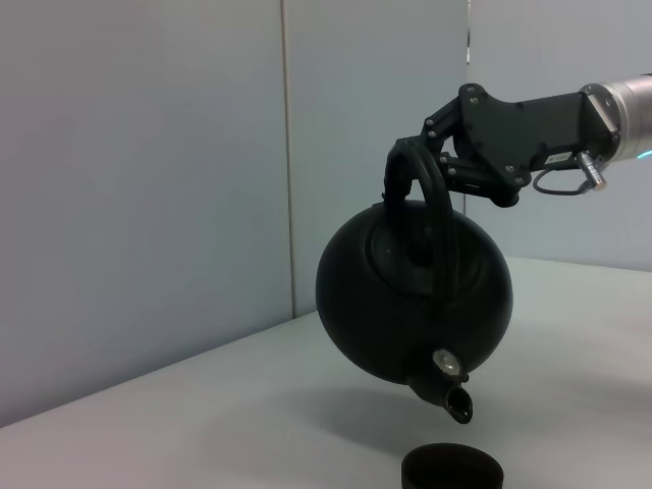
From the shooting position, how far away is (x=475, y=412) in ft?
1.434

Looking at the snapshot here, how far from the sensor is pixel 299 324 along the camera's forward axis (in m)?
0.645

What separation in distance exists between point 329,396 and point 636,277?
49.7 centimetres

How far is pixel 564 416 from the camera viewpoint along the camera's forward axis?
0.427m

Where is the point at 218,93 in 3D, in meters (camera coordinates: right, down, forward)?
(-0.090, -0.137, 0.555)

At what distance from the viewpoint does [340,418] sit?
1.434 ft

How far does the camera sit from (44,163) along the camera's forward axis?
0.449 meters

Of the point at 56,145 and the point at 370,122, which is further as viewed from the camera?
the point at 370,122

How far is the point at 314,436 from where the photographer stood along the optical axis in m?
0.412

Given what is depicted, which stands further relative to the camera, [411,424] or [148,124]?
[148,124]

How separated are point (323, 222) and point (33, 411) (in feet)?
1.123

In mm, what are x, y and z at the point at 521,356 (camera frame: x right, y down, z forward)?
(174, 94, 537)

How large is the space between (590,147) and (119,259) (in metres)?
0.354

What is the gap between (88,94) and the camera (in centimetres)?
46.6

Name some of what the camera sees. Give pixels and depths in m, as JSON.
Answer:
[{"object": "arched handle", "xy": [436, 208], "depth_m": 0.331}, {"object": "teapot", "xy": [408, 306], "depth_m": 0.345}, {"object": "teacup", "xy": [451, 470], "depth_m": 0.338}, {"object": "pale wall", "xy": [144, 182], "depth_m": 0.510}]

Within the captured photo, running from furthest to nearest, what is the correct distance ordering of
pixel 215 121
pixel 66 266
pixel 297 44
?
pixel 297 44, pixel 215 121, pixel 66 266

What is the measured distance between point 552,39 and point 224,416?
0.653 m

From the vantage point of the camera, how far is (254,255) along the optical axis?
0.612 meters
